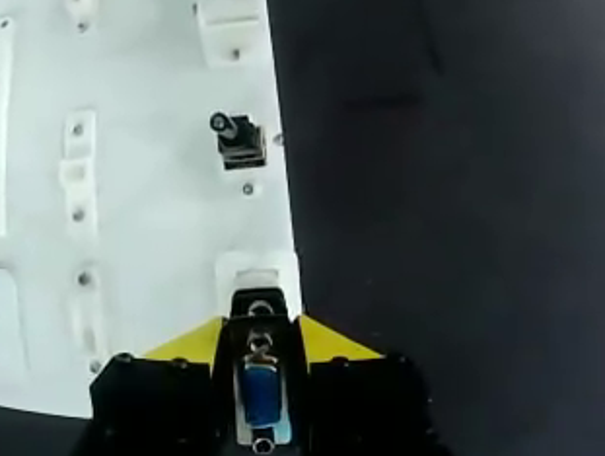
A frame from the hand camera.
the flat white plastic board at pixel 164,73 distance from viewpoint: 17 cm.
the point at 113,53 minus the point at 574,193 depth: -3 cm.
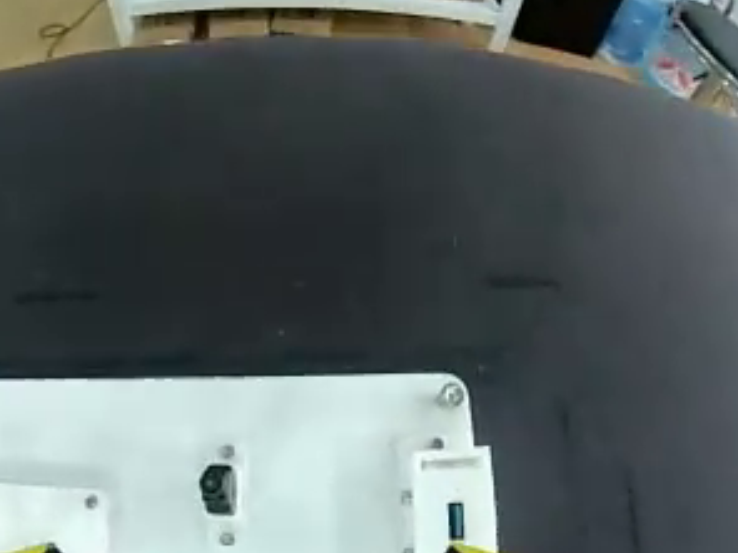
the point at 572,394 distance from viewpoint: 22 cm.
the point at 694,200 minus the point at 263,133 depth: 4 cm.
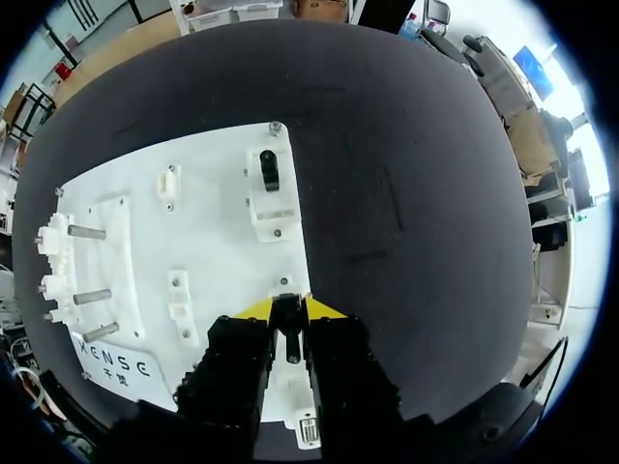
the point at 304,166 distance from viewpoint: 15 cm.
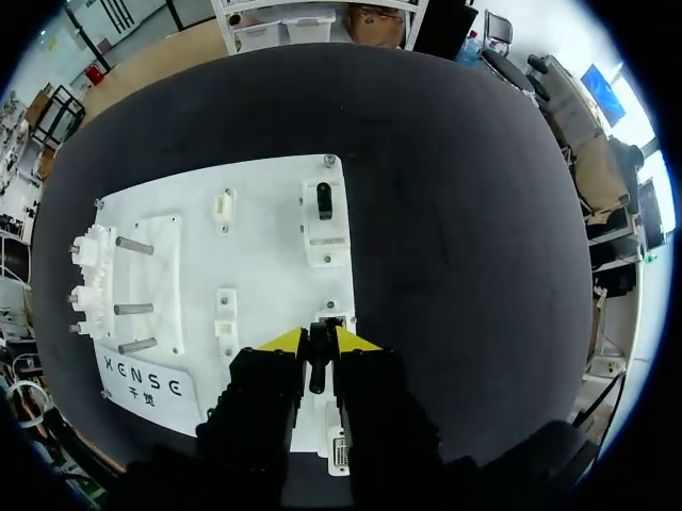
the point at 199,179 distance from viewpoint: 17 cm.
